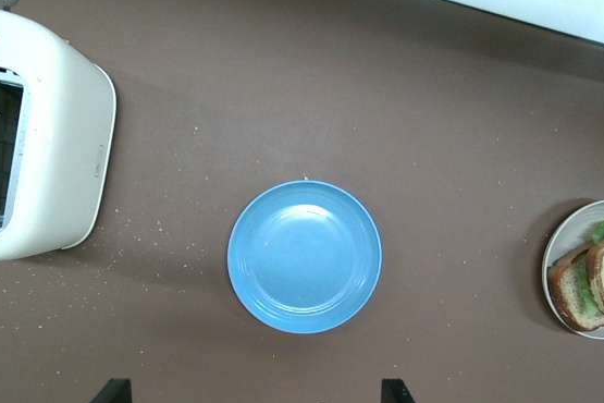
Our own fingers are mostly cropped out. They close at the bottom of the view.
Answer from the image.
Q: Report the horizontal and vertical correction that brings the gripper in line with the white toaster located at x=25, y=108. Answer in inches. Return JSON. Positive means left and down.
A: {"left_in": 8.5, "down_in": -5.8}
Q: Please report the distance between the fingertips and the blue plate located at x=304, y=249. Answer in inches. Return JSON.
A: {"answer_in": 15.6}
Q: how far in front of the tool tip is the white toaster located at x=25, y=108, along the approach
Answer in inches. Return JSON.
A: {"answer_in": 8.4}
